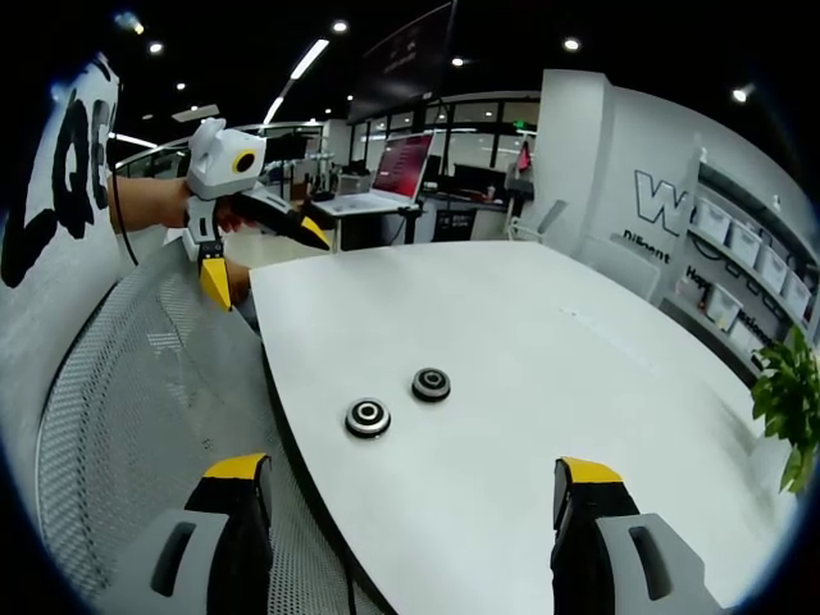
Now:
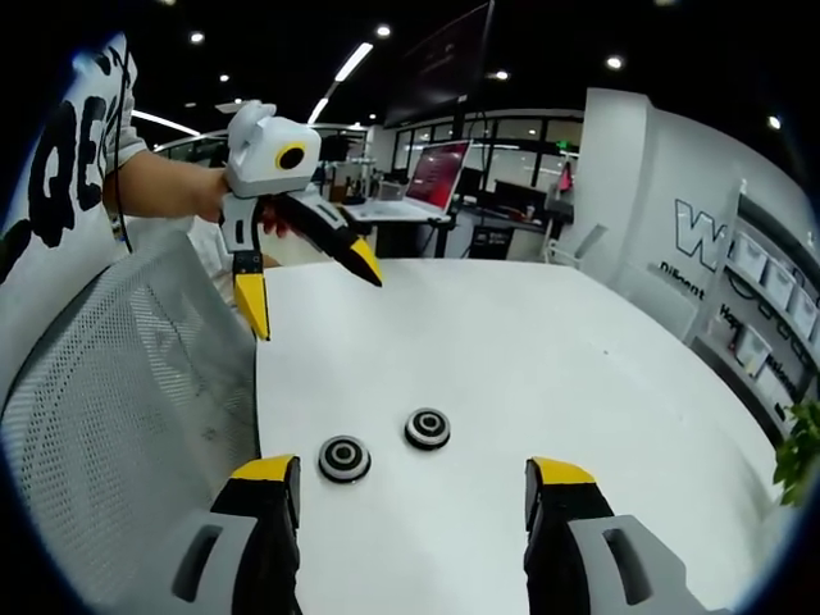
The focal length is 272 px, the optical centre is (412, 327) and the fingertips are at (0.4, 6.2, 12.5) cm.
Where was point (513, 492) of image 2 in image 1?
[517, 444]
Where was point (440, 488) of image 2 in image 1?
[450, 433]
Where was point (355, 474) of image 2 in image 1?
[379, 428]
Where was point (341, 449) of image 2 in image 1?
[365, 408]
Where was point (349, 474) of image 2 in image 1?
[374, 429]
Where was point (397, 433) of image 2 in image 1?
[406, 391]
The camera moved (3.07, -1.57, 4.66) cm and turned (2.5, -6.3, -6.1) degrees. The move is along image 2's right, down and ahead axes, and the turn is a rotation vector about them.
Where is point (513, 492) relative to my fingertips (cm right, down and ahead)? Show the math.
Same point in image 1: (517, 444)
Lens distortion: too large to triangulate
Depth ≈ 20.5 cm
Right of the camera ≈ 9.3 cm
Down from the camera ≈ 15.3 cm
Offset = (right, down, depth) − fingertips = (9.3, 15.3, 20.5) − (0.4, 6.2, 12.5) = (8.9, 9.1, 8.0) cm
Is that point where the fingertips would close? no
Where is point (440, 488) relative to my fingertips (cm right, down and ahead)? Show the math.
Same point in image 1: (450, 433)
Lens distortion: too large to triangulate
Depth ≈ 20.4 cm
Right of the camera ≈ 2.4 cm
Down from the camera ≈ 13.9 cm
Offset = (right, down, depth) − fingertips = (2.4, 13.9, 20.4) − (0.4, 6.2, 12.5) = (2.0, 7.7, 7.9) cm
Is that point where the fingertips would close? no
